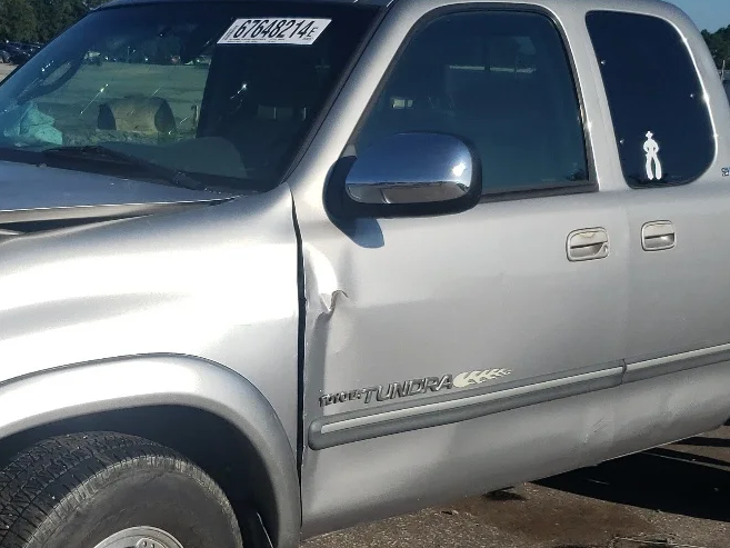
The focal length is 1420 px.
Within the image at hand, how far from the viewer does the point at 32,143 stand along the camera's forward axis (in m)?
4.32

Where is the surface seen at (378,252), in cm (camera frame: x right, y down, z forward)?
(3, -5, 379)

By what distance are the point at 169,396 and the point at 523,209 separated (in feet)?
4.74

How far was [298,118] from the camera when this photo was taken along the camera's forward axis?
3925mm

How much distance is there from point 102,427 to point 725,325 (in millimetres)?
2513

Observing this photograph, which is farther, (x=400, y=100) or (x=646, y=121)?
(x=646, y=121)

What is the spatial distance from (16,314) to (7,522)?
45cm

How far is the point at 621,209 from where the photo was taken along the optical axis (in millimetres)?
4557

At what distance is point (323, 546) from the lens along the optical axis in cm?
526

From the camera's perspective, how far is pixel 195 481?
3.25m

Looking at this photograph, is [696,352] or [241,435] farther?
[696,352]

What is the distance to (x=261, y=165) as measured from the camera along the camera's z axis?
3.84 m

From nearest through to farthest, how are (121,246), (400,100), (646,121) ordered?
(121,246) < (400,100) < (646,121)

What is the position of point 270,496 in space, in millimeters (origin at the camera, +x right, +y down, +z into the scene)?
(-237, 558, 3543)

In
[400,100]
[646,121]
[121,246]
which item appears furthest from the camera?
[646,121]

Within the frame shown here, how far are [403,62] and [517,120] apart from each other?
1.70 ft

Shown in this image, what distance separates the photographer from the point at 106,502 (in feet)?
9.93

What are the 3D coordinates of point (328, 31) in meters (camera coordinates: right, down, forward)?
(-0.11, -0.68, 4.11)

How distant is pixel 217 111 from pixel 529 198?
968 mm

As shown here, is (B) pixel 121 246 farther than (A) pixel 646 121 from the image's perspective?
No

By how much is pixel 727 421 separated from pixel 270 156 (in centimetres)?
223

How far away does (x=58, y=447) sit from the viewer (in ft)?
10.1

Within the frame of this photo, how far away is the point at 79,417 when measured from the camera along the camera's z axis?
314cm
